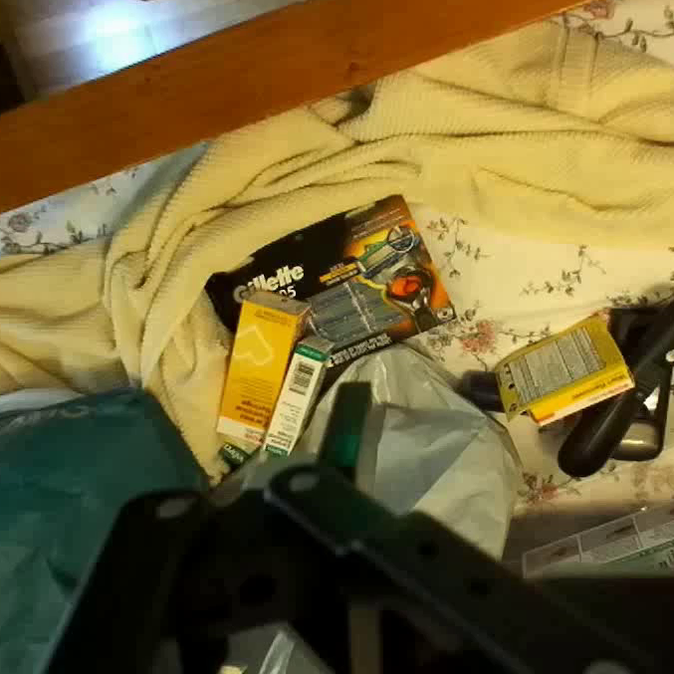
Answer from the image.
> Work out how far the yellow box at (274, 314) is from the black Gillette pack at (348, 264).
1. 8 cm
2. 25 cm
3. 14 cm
1
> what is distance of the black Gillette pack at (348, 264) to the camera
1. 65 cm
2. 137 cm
1
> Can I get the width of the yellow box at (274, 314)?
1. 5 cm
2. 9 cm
1
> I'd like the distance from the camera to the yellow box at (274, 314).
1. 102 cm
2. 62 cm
2
